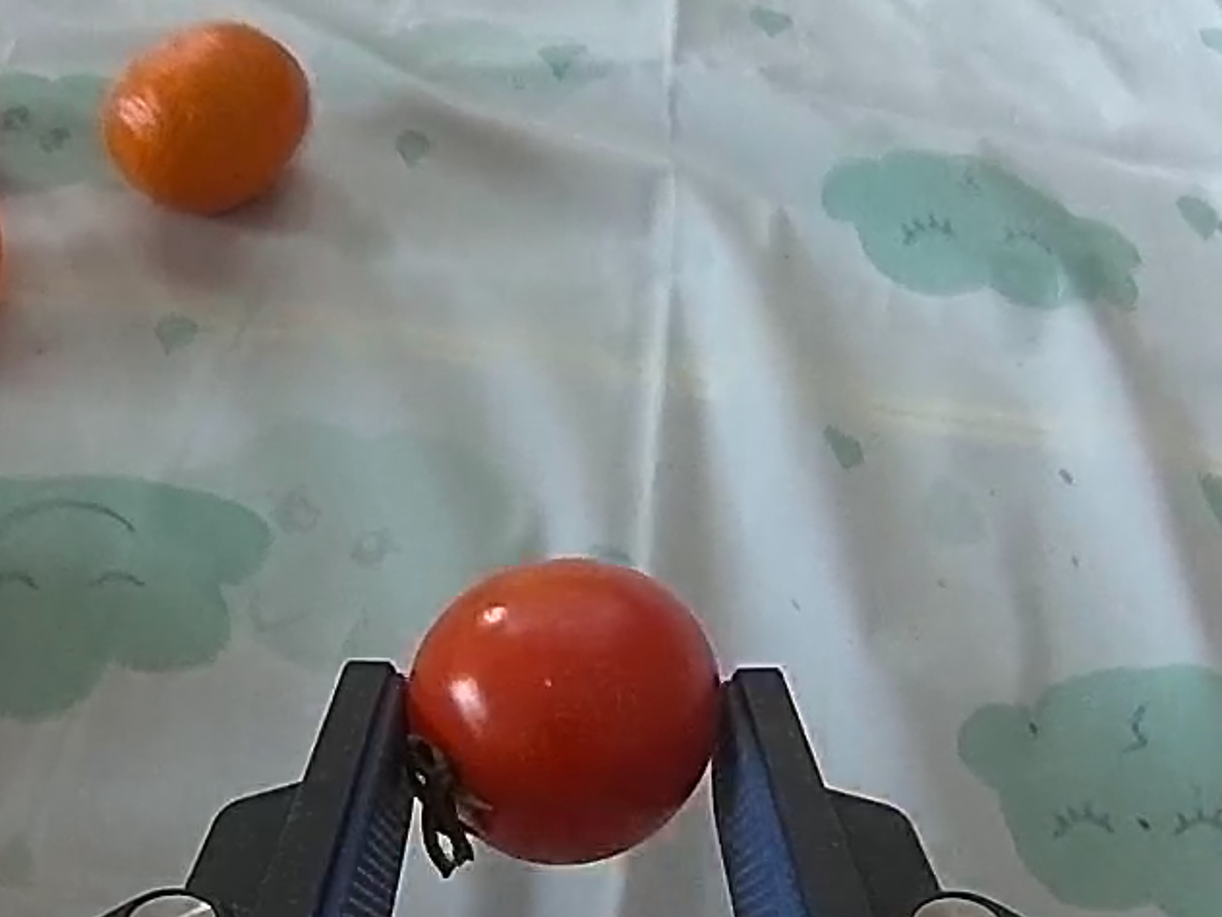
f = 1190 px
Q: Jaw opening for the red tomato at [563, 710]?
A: ~3.0cm
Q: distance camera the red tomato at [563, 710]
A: ~10.5cm
